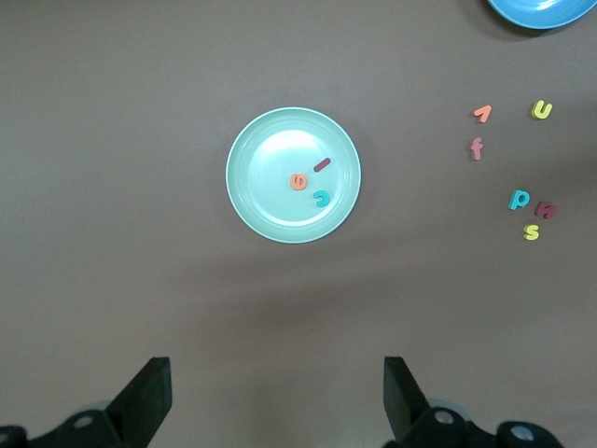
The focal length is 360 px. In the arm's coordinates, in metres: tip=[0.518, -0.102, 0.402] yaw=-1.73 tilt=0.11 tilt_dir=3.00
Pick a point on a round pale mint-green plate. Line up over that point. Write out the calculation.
Round pale mint-green plate: pixel (283, 145)
Spot straight below the gripper: (294, 217)
Error right in the image ≈ -0.013 m
Error up in the image ≈ 0.109 m
Image right, in the arm's axes = (cos(yaw), sin(yaw)) = (cos(-1.73), sin(-1.73)) = (-0.159, -0.987)
Image up, in the arm's axes = (-sin(yaw), cos(yaw)) = (0.987, -0.159)
Move = error right × image right + error up × image up = -0.013 × (-0.159, -0.987) + 0.109 × (0.987, -0.159) = (0.110, -0.005) m
Target = tip + move = (0.518, -0.102) + (0.110, -0.005) = (0.628, -0.107) m
Distance to move = √(0.110² + (-0.005)²) = 0.110 m
Lined up already (within 0.02 m)? 0.110 ≥ 0.02, so no
